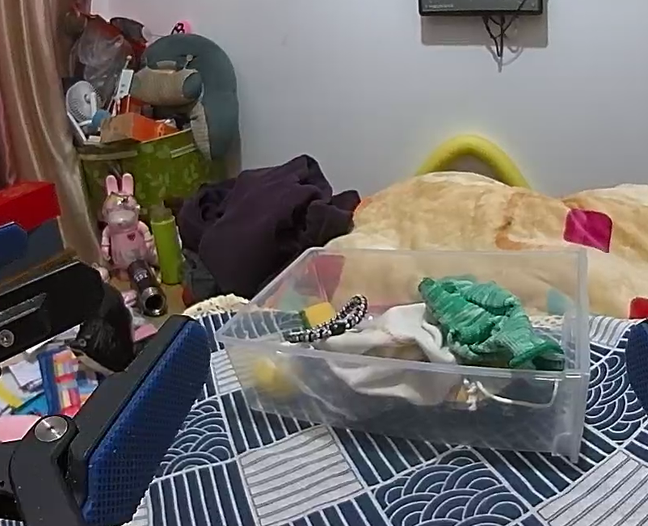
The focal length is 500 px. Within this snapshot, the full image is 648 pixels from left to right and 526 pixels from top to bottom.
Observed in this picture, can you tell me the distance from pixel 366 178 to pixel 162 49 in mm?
992

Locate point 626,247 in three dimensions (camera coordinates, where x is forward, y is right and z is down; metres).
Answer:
(0.712, 0.492, -0.012)

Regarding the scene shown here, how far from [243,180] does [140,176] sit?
0.77m

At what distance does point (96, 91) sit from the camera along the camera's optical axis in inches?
73.28

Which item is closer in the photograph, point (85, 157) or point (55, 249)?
point (55, 249)

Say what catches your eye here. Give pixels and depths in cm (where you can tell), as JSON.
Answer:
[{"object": "beige blanket", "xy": [510, 223], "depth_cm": 81.1}, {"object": "clear plastic bin", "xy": [570, 296]}, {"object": "white cloth", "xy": [409, 333], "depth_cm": 30.8}, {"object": "beaded bracelet", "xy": [356, 319]}]

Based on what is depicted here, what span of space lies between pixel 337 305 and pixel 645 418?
0.30 metres

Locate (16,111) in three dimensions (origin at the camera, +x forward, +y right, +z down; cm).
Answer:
(156.5, -118.9, -50.3)

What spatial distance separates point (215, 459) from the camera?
34.9 cm

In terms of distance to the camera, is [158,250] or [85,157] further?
[85,157]

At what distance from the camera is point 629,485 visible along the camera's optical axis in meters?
0.24

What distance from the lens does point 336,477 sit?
1.024 ft

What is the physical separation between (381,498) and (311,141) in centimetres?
167.1

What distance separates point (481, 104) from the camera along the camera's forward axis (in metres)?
1.52

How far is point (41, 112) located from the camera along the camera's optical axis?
64.46 inches

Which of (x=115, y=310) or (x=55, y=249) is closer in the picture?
(x=115, y=310)

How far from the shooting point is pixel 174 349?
0.10m

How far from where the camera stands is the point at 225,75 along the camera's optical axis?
1.78 m
